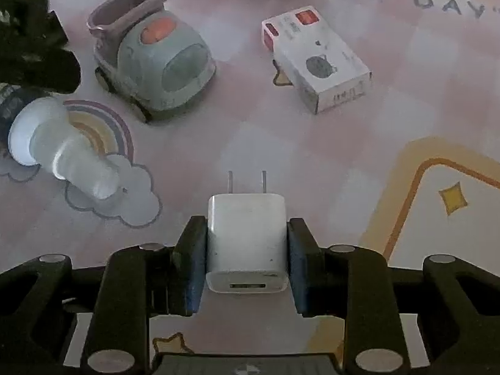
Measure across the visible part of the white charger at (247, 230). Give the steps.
Actual size ≈ 3.1 cm
Edges: (247, 193), (247, 293)
Size in the image = 293 - 193 = 100 px
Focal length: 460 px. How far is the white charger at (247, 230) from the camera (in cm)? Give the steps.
Depth = focal length · actual size / size in the image = 460 · 3.1 / 100 = 14.3 cm
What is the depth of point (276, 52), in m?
0.22
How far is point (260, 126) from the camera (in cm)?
20.6
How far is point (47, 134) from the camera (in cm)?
17.5
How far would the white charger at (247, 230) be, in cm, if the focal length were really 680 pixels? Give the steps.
Depth = focal length · actual size / size in the image = 680 · 3.1 / 100 = 21.1 cm
